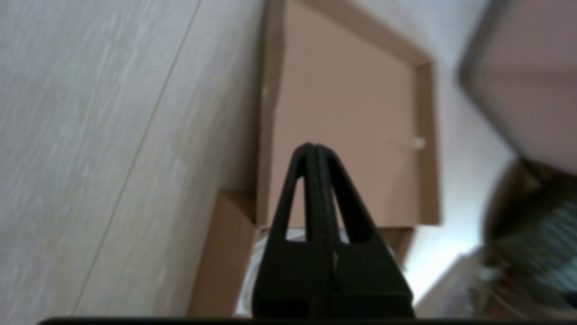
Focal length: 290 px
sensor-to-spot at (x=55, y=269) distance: 10.6 inches
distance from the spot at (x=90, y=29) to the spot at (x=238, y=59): 5.5 inches
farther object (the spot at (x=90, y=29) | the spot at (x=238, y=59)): the spot at (x=238, y=59)
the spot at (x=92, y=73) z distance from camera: 10.4 inches
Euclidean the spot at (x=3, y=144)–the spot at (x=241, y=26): 9.7 inches
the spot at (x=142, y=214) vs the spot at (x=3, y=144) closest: the spot at (x=3, y=144)
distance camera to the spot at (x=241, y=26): 12.8 inches
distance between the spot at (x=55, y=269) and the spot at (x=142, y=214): 3.4 inches
